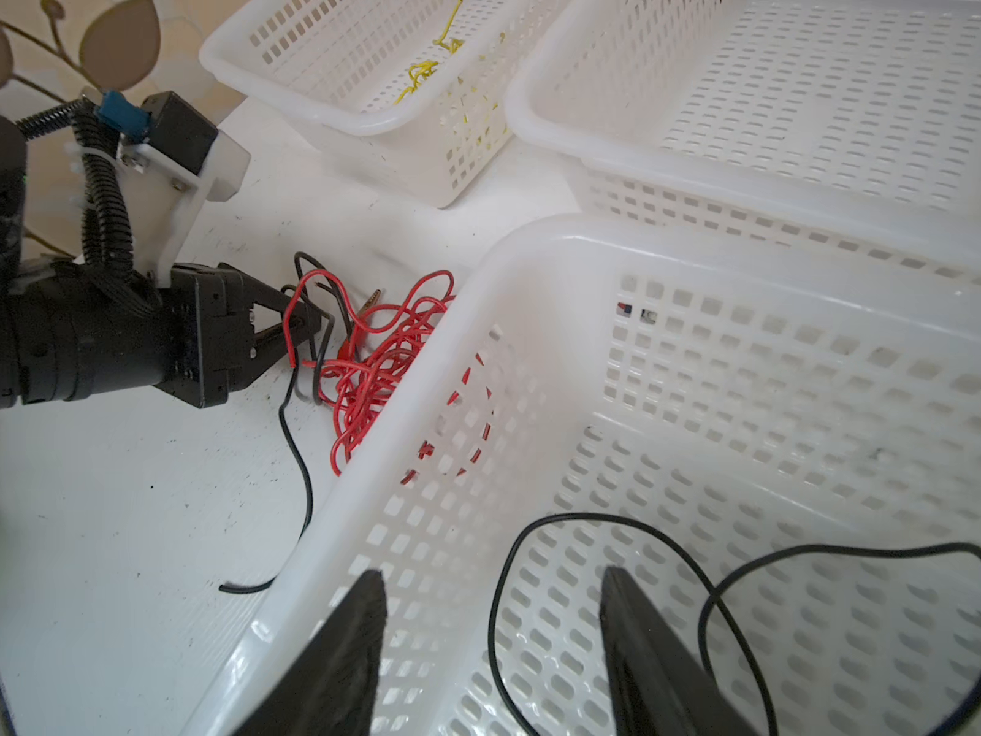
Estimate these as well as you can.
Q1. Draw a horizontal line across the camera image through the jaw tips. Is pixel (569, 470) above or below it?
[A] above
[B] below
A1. A

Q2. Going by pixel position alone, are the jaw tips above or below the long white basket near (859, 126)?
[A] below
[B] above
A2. A

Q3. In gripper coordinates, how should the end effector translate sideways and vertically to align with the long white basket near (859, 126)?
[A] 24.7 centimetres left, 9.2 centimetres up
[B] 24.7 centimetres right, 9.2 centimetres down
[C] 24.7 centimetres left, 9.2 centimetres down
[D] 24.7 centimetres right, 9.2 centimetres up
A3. D

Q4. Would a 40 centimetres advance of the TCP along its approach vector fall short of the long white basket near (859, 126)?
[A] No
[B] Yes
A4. A

